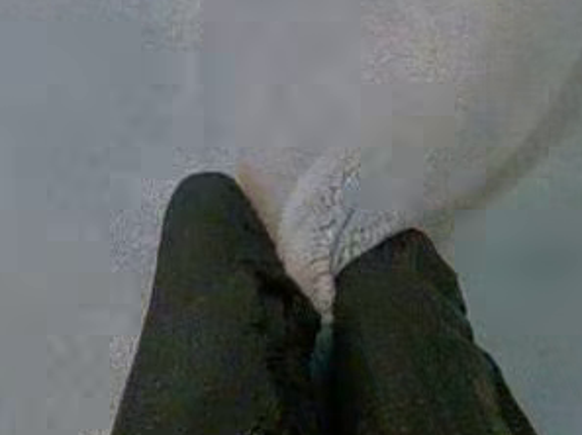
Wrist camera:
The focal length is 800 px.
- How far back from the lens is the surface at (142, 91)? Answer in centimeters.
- 11.5cm
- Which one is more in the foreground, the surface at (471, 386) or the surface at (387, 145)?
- the surface at (471, 386)
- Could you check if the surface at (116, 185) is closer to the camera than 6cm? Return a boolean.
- false
